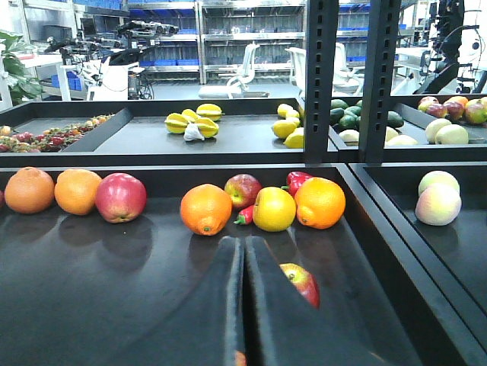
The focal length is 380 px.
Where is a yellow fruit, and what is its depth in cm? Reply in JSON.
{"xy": [275, 207], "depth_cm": 68.0}
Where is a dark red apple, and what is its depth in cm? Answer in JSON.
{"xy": [242, 187], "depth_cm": 76.3}
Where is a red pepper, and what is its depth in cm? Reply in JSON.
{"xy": [244, 219], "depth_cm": 73.0}
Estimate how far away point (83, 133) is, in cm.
137.8
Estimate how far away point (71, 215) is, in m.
0.797
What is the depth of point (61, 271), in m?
0.615
